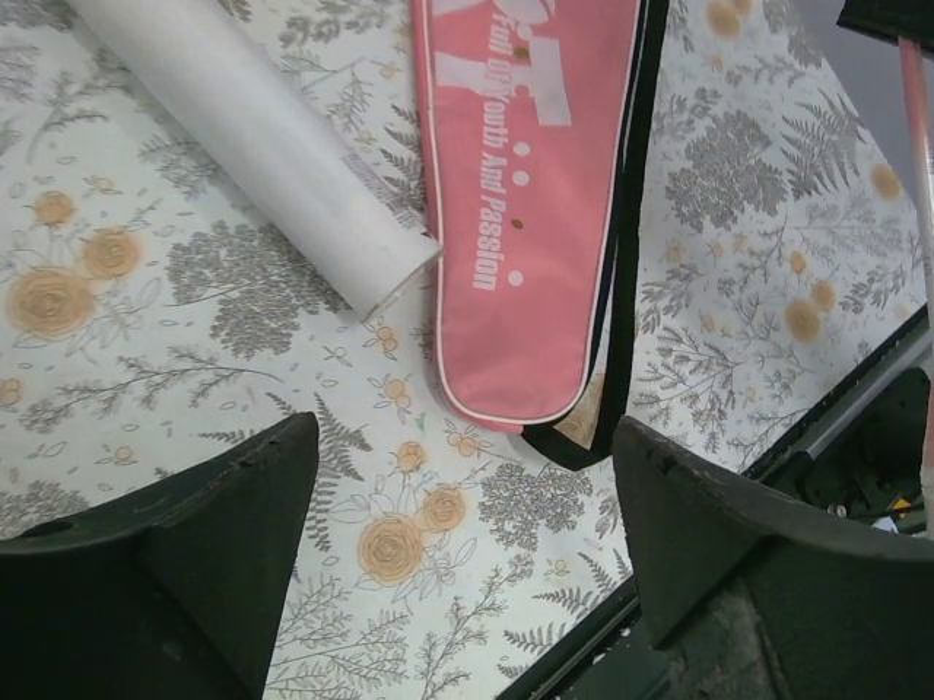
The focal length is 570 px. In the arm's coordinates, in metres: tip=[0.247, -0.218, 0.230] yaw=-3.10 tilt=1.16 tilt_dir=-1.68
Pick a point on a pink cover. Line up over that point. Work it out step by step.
Pink cover: pixel (523, 79)
Spot straight below the gripper: (345, 473)
Offset right in the picture ~ 0.108 m
Offset up in the picture ~ 0.292 m
Picture right, in the arm's axes = (cos(yaw), sin(yaw)) = (cos(-3.10), sin(-3.10)) = (-0.999, -0.042)
Picture up, in the arm's axes = (-sin(yaw), cos(yaw)) = (0.042, -0.999)
Move = offset right * picture right + offset up * picture up = 0.108 * (-0.999, -0.042) + 0.292 * (0.042, -0.999) = (-0.096, -0.296) m
New position = tip + move = (0.247, -0.218) + (-0.096, -0.296) = (0.151, -0.514) m
Length of the move = sqrt((-0.096)**2 + (-0.296)**2) = 0.311 m
Lined up to begin with (within 0.02 m)? 0.311 >= 0.02, so no
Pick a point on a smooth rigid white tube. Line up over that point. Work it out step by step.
Smooth rigid white tube: pixel (186, 50)
Spot straight below the gripper: (345, 473)
Offset right in the picture ~ -0.110 m
Offset up in the picture ~ 0.219 m
Picture right, in the arm's axes = (cos(yaw), sin(yaw)) = (cos(-3.10), sin(-3.10)) = (-0.999, -0.042)
Picture up, in the arm's axes = (-sin(yaw), cos(yaw)) = (0.042, -0.999)
Move = offset right * picture right + offset up * picture up = -0.110 * (-0.999, -0.042) + 0.219 * (0.042, -0.999) = (0.119, -0.214) m
New position = tip + move = (0.247, -0.218) + (0.119, -0.214) = (0.366, -0.432) m
Length of the move = sqrt(0.119**2 + (-0.214)**2) = 0.245 m
Lined up to begin with (within 0.02 m)? 0.245 >= 0.02, so no
